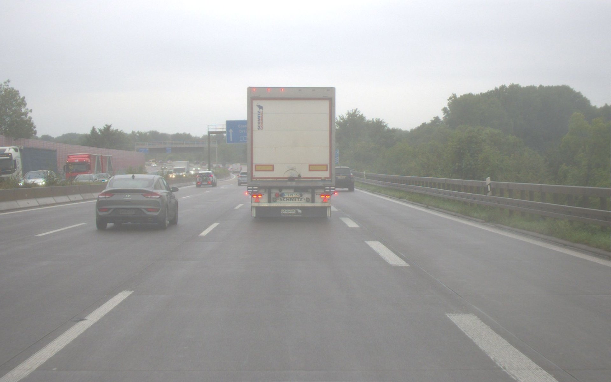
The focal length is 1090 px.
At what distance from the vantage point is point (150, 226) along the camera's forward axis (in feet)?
86.3

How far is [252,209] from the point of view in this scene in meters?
31.1

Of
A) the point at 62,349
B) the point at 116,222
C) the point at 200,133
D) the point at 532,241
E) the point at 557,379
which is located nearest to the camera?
the point at 557,379

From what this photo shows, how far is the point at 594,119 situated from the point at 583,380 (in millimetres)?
31879

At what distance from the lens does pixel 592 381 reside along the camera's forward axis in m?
8.08

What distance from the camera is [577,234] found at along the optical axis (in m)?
22.5

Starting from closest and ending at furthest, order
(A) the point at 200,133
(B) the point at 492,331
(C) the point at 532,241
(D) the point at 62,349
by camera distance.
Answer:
1. (D) the point at 62,349
2. (B) the point at 492,331
3. (C) the point at 532,241
4. (A) the point at 200,133

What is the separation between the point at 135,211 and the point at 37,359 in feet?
55.9

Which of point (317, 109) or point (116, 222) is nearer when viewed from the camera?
point (116, 222)

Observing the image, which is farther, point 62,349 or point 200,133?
point 200,133

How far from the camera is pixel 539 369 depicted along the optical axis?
854 centimetres

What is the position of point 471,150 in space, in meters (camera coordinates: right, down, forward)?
(10.25, -2.21, 66.47)

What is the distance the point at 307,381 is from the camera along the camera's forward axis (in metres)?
8.05

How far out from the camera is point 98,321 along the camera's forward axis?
1115 cm

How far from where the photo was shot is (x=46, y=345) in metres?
9.60

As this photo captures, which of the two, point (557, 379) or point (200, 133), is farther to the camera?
point (200, 133)

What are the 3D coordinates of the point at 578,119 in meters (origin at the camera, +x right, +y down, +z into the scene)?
(9.76, -2.39, 38.65)

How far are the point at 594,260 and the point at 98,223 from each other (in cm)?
1233

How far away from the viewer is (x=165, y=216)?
85.5 ft

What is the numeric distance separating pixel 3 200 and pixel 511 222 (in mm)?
19409

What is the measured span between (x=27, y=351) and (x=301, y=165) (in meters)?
22.1

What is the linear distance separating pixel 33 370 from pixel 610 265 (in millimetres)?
12132

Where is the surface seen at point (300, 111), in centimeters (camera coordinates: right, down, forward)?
(-7, -214, 3107)
